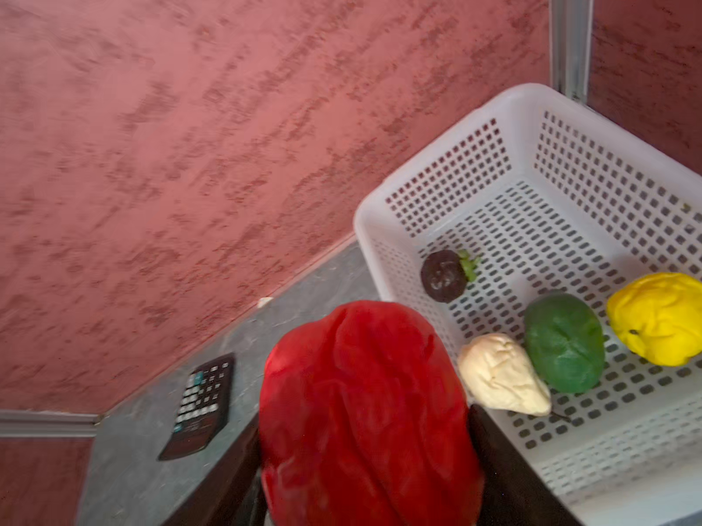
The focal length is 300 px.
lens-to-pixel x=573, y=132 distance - 292mm
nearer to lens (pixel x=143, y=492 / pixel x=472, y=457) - pixel x=472, y=457
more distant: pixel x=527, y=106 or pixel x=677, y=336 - pixel x=527, y=106
